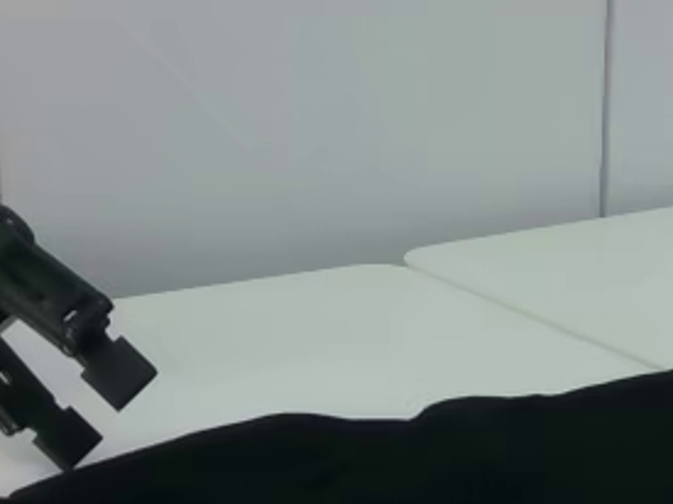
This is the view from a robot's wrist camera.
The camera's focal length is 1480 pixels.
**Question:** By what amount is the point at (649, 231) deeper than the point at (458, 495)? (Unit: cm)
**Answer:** ~42.7 cm

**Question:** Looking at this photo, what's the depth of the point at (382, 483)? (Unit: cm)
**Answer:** ~54.6 cm

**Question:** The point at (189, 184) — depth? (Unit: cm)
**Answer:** ~89.9 cm

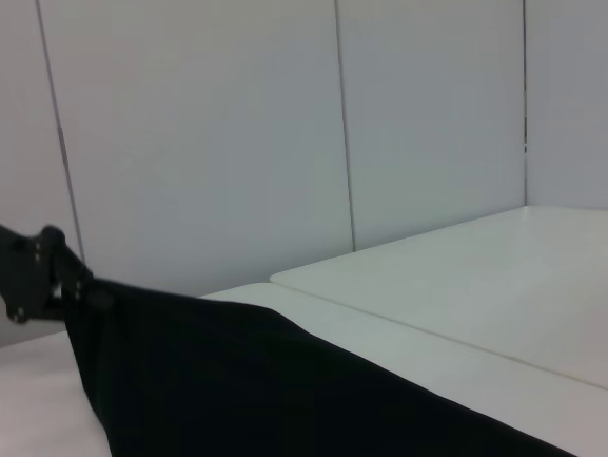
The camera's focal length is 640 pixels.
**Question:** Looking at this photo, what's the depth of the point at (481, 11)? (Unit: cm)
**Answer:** ~110.4 cm

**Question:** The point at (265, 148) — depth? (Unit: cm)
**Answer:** ~92.1 cm

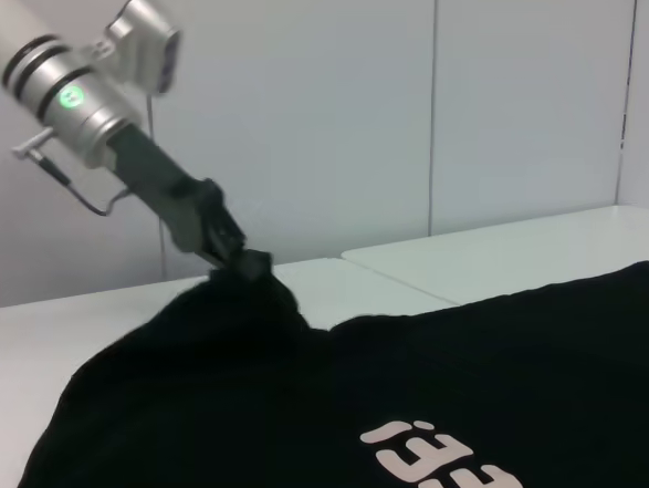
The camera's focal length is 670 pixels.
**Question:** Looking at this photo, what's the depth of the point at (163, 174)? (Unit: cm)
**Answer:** ~54.7 cm

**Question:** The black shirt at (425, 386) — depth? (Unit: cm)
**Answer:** ~49.9 cm

